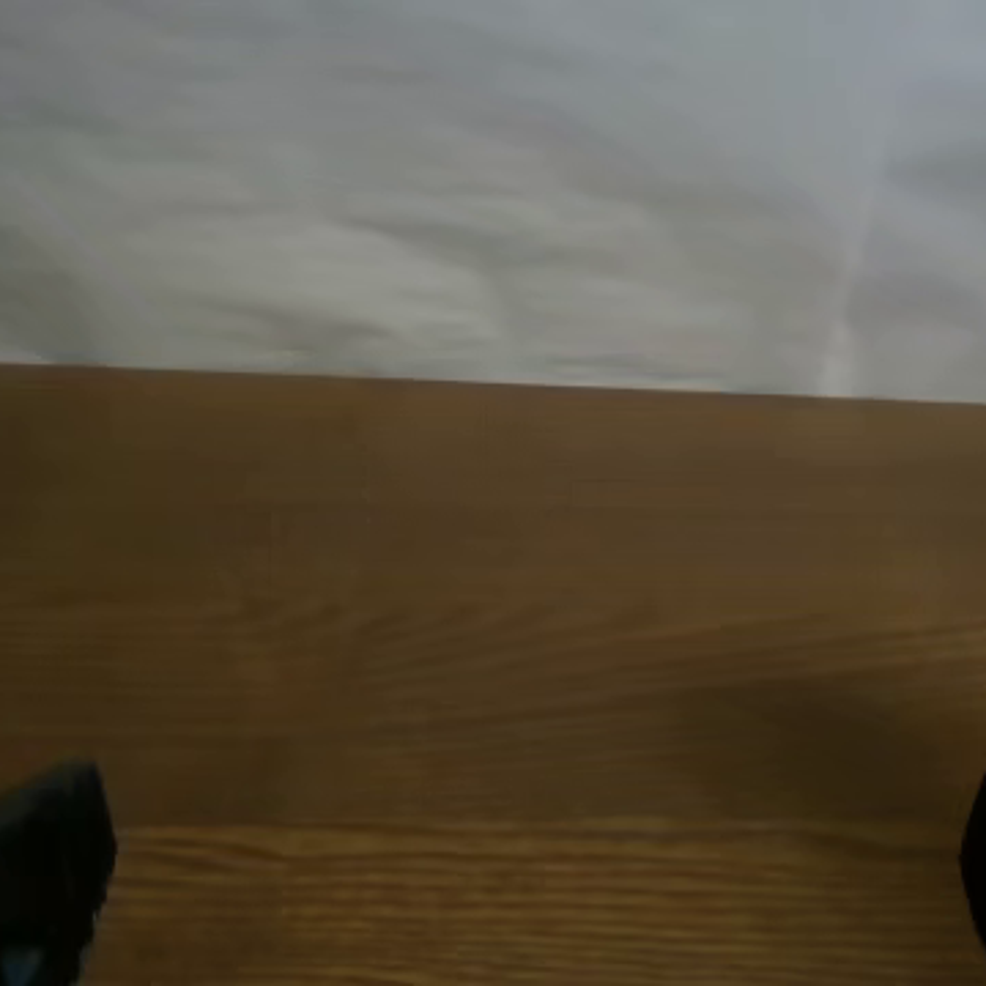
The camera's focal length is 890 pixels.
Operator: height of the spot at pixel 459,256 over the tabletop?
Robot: ~91mm.
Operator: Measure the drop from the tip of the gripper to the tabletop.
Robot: ~173mm.
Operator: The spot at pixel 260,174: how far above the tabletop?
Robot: ~139mm.
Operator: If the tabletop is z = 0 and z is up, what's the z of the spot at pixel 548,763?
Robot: ~0mm.
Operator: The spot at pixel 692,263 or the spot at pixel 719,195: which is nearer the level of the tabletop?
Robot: The spot at pixel 692,263.
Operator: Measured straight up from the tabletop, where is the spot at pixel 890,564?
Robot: ~0mm.
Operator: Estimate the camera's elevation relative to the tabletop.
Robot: ~251mm.
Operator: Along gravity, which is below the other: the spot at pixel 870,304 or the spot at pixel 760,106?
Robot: The spot at pixel 870,304.
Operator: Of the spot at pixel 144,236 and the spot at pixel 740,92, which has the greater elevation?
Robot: The spot at pixel 740,92.
